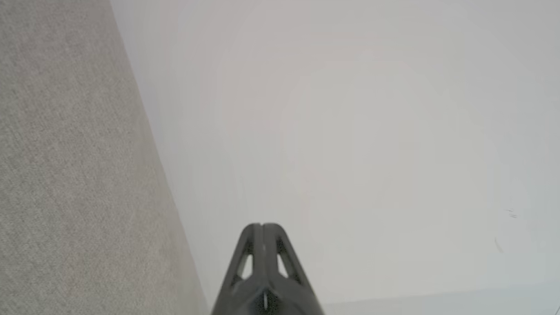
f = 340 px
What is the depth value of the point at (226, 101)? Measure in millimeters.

Roughly 584 mm.

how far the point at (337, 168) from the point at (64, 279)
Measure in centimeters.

Roughly 50.2 cm.

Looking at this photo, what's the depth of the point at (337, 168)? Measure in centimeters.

Roughly 64.2 cm.

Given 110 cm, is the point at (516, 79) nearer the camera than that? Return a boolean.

True

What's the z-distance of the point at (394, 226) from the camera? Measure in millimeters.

Roughly 708 mm.

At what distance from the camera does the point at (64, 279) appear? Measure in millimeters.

Roughly 209 mm.

